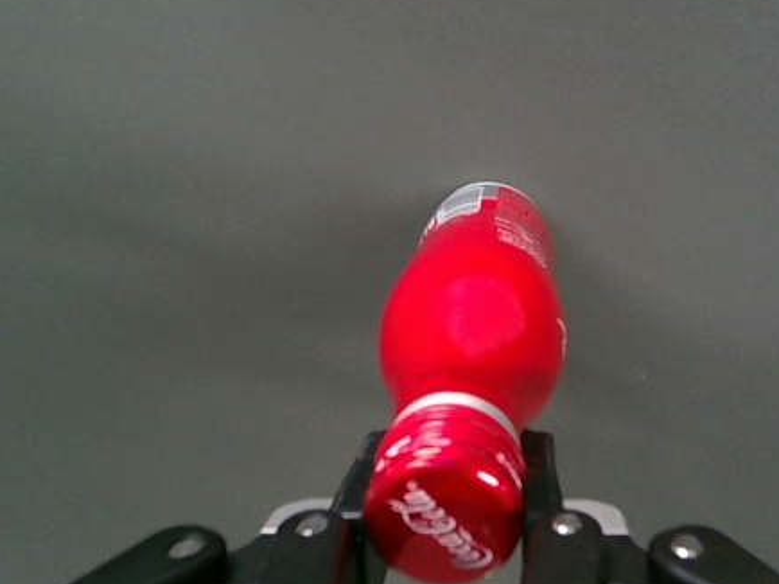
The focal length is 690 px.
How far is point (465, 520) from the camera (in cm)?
12.2
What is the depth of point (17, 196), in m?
0.30
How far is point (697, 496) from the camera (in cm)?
32.5
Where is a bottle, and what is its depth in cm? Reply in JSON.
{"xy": [474, 335], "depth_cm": 17.0}
